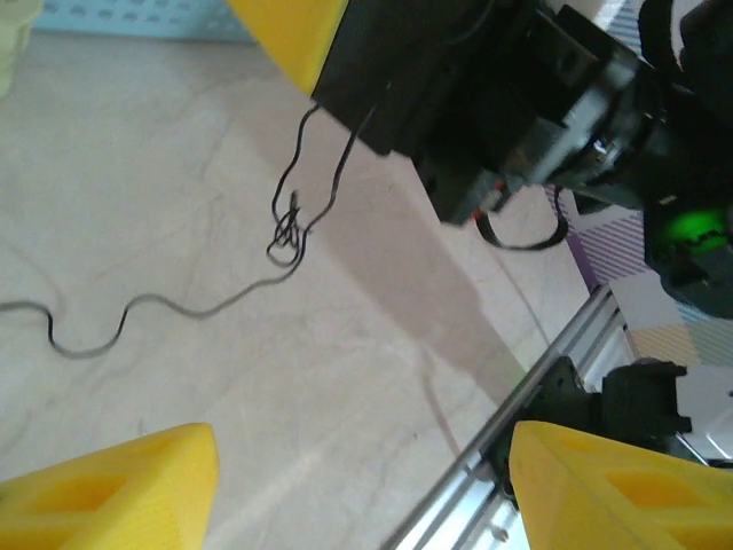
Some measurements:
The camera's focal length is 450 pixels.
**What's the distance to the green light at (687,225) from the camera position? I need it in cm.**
Maybe 19.2 centimetres.

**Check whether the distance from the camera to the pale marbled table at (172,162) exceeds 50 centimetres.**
no

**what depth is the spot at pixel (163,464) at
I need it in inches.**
Approximately 2.9 inches.

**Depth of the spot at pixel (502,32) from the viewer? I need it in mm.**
132 millimetres.

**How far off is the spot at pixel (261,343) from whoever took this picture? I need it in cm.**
The camera is 30.6 centimetres from the spot at pixel (261,343).

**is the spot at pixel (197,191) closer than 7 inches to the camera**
no

